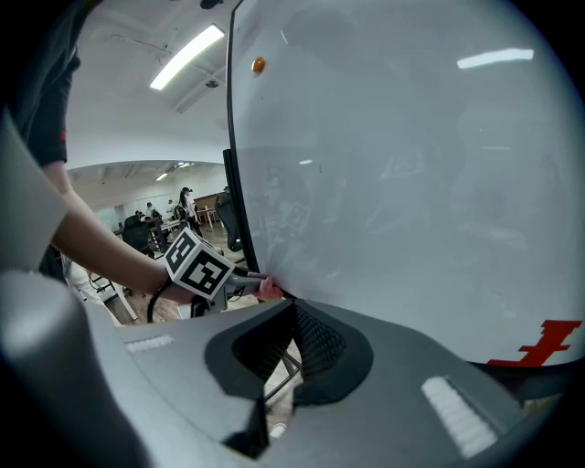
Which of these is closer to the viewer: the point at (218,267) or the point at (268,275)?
the point at (218,267)
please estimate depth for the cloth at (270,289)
30.5 centimeters
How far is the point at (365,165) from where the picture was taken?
11.9 centimeters
